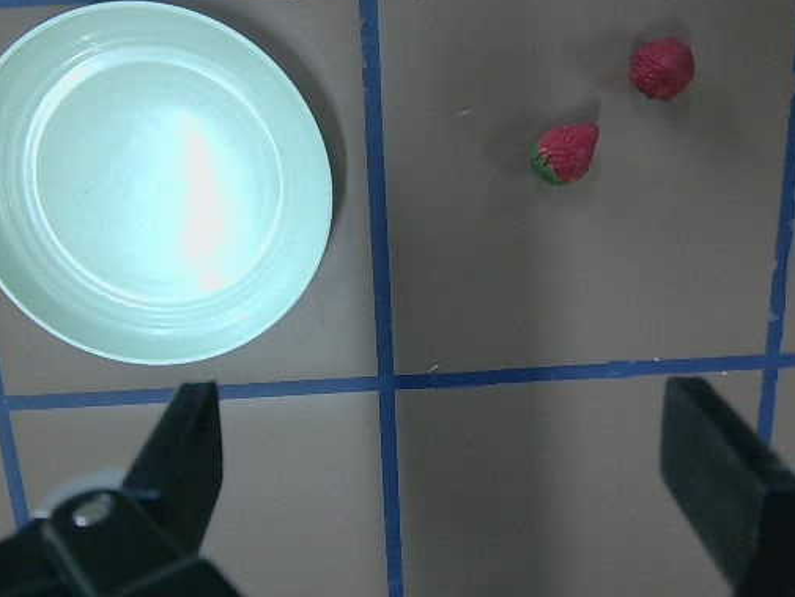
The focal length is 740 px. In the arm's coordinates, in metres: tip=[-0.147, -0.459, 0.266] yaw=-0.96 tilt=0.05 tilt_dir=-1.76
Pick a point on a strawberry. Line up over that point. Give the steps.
Strawberry: at (561, 163)
Spot straight below the gripper: (400, 169)
Error right in the picture ~ 0.086 m
Error up in the picture ~ 0.007 m
Picture right, in the arm's axes = (cos(yaw), sin(yaw)) = (cos(-0.96), sin(-0.96)) = (0.574, -0.819)
Picture up, in the arm's axes = (-sin(yaw), cos(yaw)) = (0.819, 0.574)
Move = error right * picture right + error up * picture up = 0.086 * (0.574, -0.819) + 0.007 * (0.819, 0.574) = (0.055, -0.066) m
Goal = tip + move = (-0.147, -0.459) + (0.055, -0.066) = (-0.092, -0.525) m
Length of the move = sqrt(0.055**2 + (-0.066)**2) = 0.086 m
Already lined up (within 0.02 m)? 0.086 >= 0.02, so no
